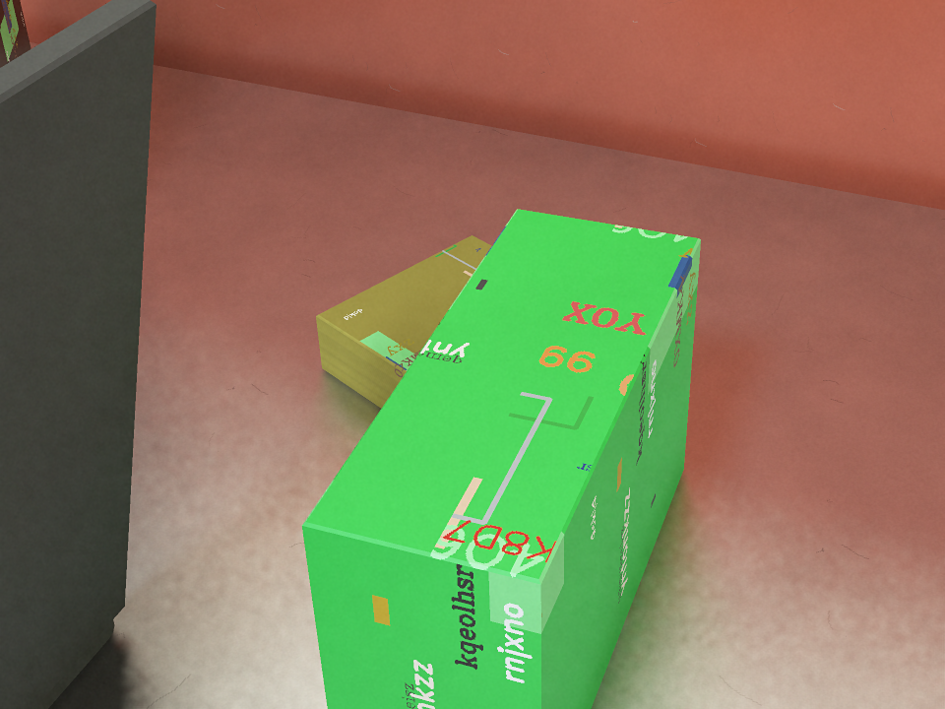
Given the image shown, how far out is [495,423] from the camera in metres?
0.387

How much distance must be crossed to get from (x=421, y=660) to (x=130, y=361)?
113 mm

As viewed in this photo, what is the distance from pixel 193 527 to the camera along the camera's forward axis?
504 mm

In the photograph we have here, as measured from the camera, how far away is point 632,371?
404 millimetres

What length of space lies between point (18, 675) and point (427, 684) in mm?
123

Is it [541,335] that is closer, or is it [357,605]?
[357,605]

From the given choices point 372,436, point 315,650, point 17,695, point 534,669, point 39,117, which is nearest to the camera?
point 39,117

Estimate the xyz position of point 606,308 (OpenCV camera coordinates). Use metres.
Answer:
(0.041, -0.014, 0.430)

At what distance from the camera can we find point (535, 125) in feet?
2.472

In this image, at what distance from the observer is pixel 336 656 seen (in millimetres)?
384

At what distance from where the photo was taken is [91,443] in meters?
0.385

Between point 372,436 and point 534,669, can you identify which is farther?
point 372,436

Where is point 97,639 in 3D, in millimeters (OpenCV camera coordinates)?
(-120, 91, 454)

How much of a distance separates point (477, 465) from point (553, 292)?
84 millimetres

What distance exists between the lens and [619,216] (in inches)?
26.31

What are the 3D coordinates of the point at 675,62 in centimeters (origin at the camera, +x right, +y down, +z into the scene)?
(10.0, -14.4, 69.8)

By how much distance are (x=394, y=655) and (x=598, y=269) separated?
0.468 feet

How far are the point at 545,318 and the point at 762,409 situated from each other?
0.506 ft

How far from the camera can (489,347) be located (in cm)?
41.6

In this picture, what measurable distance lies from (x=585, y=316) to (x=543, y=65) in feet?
1.095

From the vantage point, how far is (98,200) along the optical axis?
1.087ft

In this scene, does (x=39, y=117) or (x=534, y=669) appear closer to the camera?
(x=39, y=117)

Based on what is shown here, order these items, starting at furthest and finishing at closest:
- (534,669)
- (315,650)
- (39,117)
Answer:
(315,650), (534,669), (39,117)
